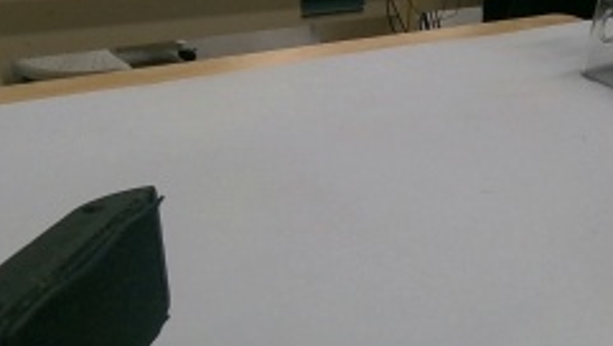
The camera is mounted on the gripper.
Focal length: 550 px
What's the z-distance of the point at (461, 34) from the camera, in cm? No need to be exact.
64 centimeters
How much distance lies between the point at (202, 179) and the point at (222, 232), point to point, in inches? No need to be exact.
2 inches
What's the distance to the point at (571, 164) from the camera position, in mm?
338 millimeters
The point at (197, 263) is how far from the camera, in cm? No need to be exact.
26 centimeters
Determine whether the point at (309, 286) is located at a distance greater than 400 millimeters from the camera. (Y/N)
N
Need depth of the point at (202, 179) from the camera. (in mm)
327 millimeters
